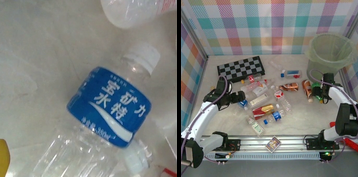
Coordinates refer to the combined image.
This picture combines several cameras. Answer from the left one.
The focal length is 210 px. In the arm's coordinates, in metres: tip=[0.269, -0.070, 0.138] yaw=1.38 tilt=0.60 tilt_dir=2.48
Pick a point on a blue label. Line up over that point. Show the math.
Blue label: pixel (110, 105)
Going straight down, the gripper lands at: (86, 125)
Gap right in the image ≈ 0.018 m
Gap up in the image ≈ 0.015 m
Image right, in the arm's axes = (cos(yaw), sin(yaw)) = (cos(1.38), sin(1.38)) = (0.190, 0.982)
Image up, in the arm's axes = (-sin(yaw), cos(yaw)) = (-0.982, 0.190)
Move = gap right × image right + gap up × image up = 0.018 × (0.190, 0.982) + 0.015 × (-0.982, 0.190) = (-0.011, 0.021) m
New position = tip + move = (0.269, -0.070) + (-0.011, 0.021) = (0.258, -0.049) m
Length of the move = √((-0.011)² + 0.021²) = 0.024 m
Lined up already (within 0.02 m)? 0.024 ≥ 0.02, so no
